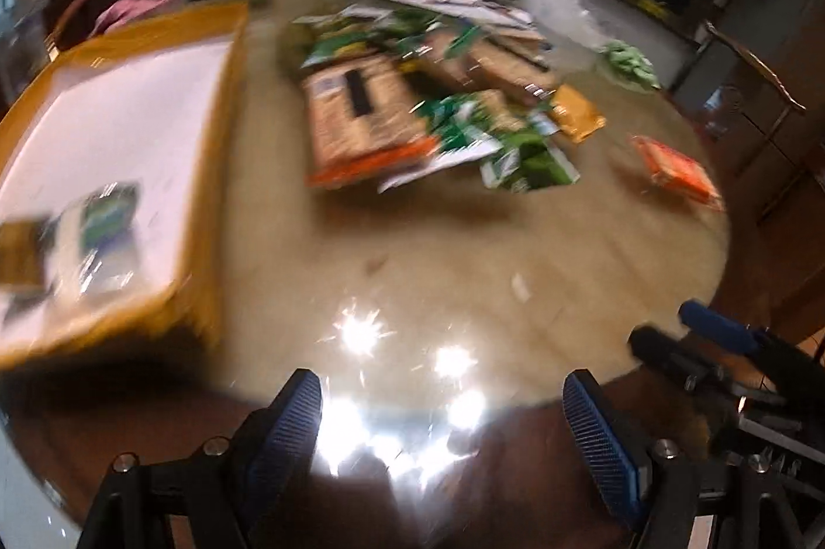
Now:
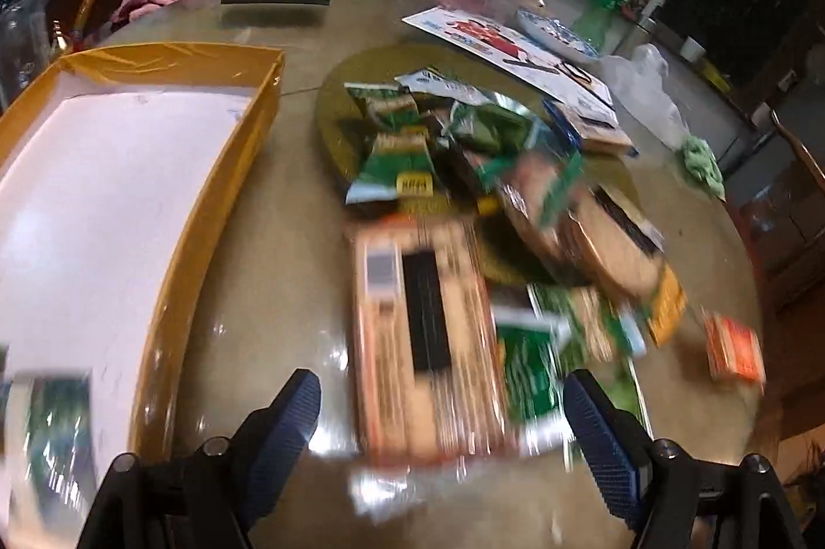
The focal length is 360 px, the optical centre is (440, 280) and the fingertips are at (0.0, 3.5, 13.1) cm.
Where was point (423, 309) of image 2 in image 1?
[355, 92]
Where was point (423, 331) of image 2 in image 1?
[355, 100]
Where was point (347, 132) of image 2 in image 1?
[300, 51]
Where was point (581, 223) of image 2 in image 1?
[476, 52]
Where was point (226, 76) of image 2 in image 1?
[206, 31]
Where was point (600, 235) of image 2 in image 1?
[493, 57]
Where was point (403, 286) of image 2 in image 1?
[341, 86]
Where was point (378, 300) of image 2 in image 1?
[324, 96]
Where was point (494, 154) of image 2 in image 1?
[409, 34]
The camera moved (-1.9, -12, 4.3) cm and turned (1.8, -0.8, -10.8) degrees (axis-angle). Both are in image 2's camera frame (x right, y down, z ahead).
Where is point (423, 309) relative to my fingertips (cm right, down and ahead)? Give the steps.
In image 1: (355, 92)
Lens distortion: too large to triangulate
Depth ≈ 14.2 cm
Right of the camera = (x − centre x) × depth / focal length = (423 − 440) × 14.2 / 360 = -0.7 cm
Down from the camera = (y − centre y) × depth / focal length = (309 − 280) × 14.2 / 360 = 1.1 cm
Offset = (right, down, depth) − fingertips = (-0.7, 1.1, 14.2) − (0.0, 3.5, 13.1) = (-0.7, -2.4, 1.1) cm
Is that point where the fingertips would close? no
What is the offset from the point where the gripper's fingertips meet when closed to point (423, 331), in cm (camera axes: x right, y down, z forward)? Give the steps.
In image 1: (355, 100)
Lens distortion: too large to triangulate
Depth ≈ 13.7 cm
Right of the camera = (x − centre x) × depth / focal length = (423 − 440) × 13.7 / 360 = -0.6 cm
Down from the camera = (y − centre y) × depth / focal length = (331 − 280) × 13.7 / 360 = 1.9 cm
Offset = (right, down, depth) − fingertips = (-0.6, 1.9, 13.7) − (0.0, 3.5, 13.1) = (-0.6, -1.6, 0.6) cm
Is that point where the fingertips would close? maybe
